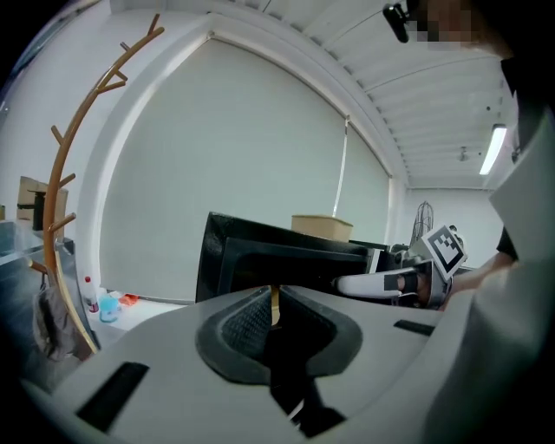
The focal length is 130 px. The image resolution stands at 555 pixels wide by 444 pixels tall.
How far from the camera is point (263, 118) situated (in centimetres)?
78.4

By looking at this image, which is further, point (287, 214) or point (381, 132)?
point (381, 132)

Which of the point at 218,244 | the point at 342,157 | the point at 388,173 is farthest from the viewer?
the point at 388,173

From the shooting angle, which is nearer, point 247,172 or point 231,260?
point 231,260

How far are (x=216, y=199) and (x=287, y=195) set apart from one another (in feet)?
1.63

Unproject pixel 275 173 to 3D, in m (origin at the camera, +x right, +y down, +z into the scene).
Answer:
(0.008, -0.347, 0.881)

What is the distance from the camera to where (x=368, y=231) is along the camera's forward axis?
5.440 feet

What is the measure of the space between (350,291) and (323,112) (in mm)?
1599

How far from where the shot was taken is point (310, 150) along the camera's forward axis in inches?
39.98

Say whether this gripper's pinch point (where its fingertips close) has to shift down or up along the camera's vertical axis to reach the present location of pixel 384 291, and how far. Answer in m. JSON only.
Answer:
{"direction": "down", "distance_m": 0.023}

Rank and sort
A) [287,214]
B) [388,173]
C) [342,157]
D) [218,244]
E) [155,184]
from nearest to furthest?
[218,244] < [155,184] < [287,214] < [342,157] < [388,173]

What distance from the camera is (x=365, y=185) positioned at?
1.50m

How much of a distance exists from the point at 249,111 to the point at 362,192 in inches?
61.58

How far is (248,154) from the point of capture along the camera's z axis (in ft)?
2.53

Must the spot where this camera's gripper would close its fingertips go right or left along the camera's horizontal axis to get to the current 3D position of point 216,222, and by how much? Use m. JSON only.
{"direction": "left", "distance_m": 0.064}

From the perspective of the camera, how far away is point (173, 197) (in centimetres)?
59.5

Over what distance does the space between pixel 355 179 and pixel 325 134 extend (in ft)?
2.16

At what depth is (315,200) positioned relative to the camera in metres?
1.09

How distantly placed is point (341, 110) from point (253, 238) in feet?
6.08

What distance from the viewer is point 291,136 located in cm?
91.2

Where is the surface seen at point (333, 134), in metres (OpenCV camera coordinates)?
(0.622, -0.921, 1.149)

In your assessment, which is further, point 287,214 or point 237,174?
point 287,214

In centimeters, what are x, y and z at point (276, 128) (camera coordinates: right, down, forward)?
(1.5, -69.3, 84.3)

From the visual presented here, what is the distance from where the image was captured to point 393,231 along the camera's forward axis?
191.8cm

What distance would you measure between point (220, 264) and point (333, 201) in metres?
1.29

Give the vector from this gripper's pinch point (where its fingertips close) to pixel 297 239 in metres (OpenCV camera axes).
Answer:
(0.021, -0.031, 0.054)

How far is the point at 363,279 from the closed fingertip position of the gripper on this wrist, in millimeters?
95
